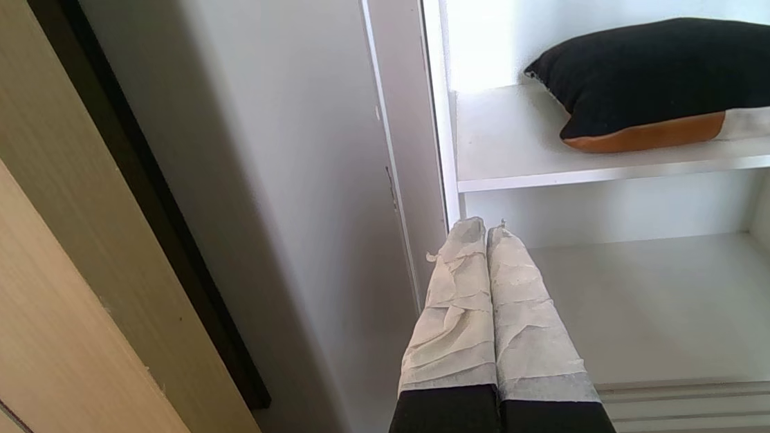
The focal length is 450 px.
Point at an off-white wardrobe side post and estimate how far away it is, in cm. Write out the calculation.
Pixel: (402, 172)
Edge pixels: (393, 152), (436, 145)
Span in the image = √((436 - 393)² + (152 - 145)²) = 44 px
Real span ≈ 3.8 cm
Depth = focal length · real span / span in the image = 450 · 3.8 / 44 = 38.9 cm
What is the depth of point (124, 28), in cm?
33.8
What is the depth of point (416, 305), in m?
0.510
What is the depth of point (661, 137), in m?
0.632
